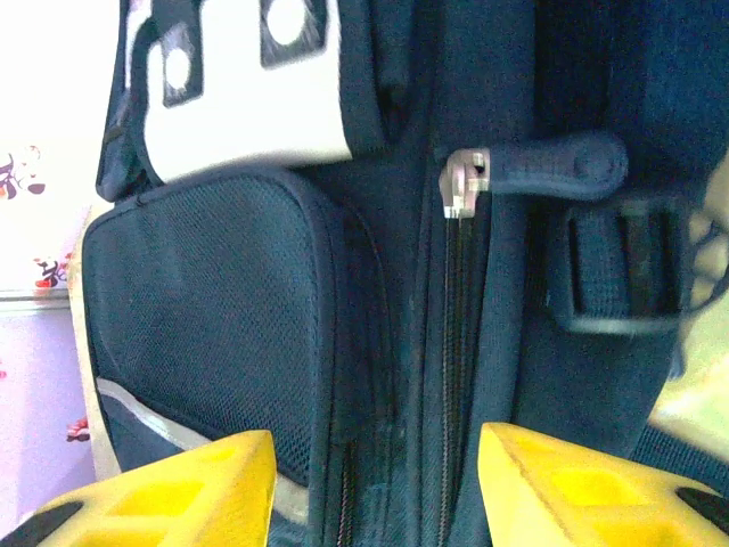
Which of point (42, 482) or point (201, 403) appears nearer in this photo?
point (201, 403)

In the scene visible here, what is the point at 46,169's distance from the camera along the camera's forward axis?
1.772ft

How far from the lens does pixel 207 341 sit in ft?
0.576

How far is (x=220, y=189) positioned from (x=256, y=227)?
0.083ft

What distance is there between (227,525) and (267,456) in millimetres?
22

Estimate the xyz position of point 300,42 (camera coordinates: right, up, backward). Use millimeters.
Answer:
(-20, 69, -130)

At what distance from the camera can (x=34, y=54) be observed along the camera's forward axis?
42.2 centimetres

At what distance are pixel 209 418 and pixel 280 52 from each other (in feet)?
0.454

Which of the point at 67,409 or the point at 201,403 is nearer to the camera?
the point at 201,403

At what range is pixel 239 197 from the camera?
0.503ft

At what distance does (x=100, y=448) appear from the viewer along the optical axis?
0.602 metres

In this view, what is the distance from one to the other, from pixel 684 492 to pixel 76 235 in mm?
779

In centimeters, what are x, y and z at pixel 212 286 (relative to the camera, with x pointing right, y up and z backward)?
(-6.0, -0.5, -17.1)

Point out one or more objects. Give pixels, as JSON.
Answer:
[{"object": "zipper slider", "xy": [461, 188]}]

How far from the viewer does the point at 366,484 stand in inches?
5.48

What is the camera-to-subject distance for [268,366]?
0.493ft

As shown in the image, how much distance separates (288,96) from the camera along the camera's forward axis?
0.448 ft

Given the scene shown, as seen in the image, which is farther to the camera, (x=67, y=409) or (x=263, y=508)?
(x=67, y=409)
